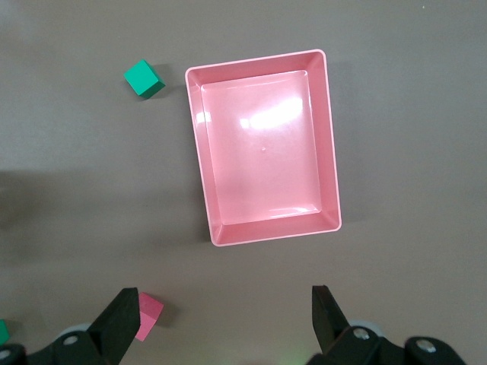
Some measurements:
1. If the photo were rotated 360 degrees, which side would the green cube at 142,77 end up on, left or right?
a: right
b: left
b
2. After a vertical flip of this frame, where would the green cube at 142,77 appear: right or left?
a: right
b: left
b
